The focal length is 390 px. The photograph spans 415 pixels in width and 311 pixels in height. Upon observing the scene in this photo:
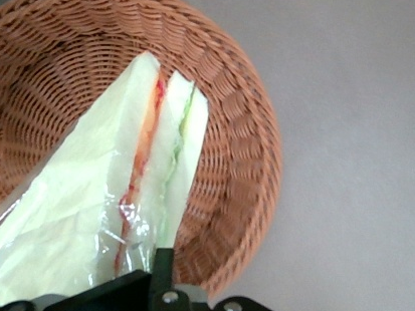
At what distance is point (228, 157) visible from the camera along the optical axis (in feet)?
1.180

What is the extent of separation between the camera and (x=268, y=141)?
312mm

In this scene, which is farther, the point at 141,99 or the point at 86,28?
the point at 86,28

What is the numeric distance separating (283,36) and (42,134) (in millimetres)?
239

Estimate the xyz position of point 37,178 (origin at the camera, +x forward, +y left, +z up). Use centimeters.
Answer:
(17.0, 7.4, -1.0)

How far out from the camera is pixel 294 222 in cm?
38.6

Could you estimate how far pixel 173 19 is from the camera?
29.5cm

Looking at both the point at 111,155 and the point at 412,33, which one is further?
the point at 412,33

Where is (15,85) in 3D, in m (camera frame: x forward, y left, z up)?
(0.346, 0.174, 0.064)

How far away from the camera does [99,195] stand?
157 mm

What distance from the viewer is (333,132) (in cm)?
36.6

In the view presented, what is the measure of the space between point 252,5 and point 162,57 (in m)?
0.094

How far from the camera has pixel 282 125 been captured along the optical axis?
366 mm

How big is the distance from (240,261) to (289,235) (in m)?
0.078

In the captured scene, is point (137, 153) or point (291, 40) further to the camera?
point (291, 40)

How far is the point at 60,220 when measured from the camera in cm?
15.7
